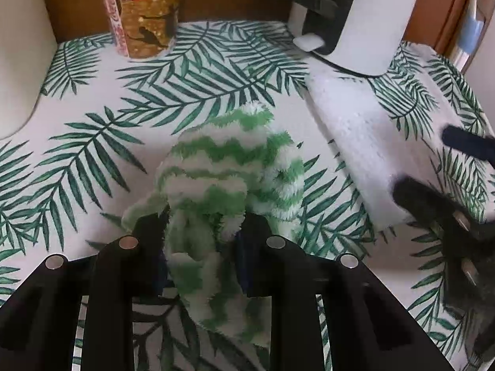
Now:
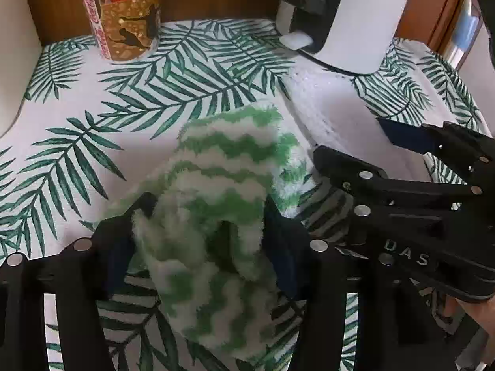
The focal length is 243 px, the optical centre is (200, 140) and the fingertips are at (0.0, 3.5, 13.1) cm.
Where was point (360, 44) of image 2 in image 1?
[370, 46]
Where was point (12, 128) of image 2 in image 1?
[28, 122]
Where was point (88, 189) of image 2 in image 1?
[109, 182]
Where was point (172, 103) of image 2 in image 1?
[191, 101]
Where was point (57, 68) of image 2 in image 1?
[74, 65]
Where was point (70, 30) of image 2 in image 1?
[87, 28]
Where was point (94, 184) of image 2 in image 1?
[116, 177]
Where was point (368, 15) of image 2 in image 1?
[377, 19]
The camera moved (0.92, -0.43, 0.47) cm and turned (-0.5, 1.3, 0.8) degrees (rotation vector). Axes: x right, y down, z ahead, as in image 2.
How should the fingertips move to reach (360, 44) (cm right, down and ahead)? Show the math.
Match in image 1: (370, 46)
Lens distortion: too large to triangulate
Depth ≈ 18.2 cm
Right of the camera ≈ 15.4 cm
Down from the camera ≈ -9.2 cm
From the fingertips = (right, down, depth) − fingertips = (15.4, -9.2, 18.2) − (0.0, 3.5, 13.1) = (15.4, -12.7, 5.1) cm
Between the fingers? no
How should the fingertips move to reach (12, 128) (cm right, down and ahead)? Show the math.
Match in image 1: (28, 122)
Lens distortion: too large to triangulate
Depth ≈ 15.8 cm
Right of the camera ≈ -15.6 cm
Down from the camera ≈ -1.0 cm
From the fingertips = (right, down, depth) − fingertips = (-15.6, -1.0, 15.8) − (0.0, 3.5, 13.1) = (-15.6, -4.5, 2.7) cm
Between the fingers? no
